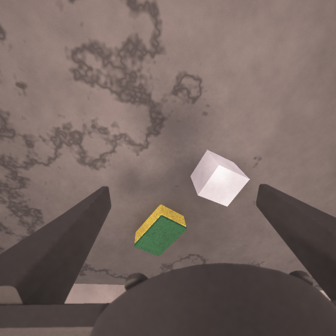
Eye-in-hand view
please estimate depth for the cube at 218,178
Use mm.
About 227 mm
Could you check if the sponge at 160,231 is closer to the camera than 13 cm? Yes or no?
No
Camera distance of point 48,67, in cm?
About 19.6 cm
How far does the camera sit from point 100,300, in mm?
About 537 mm
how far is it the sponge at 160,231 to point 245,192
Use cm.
About 16.9 cm
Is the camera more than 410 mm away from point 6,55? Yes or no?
No
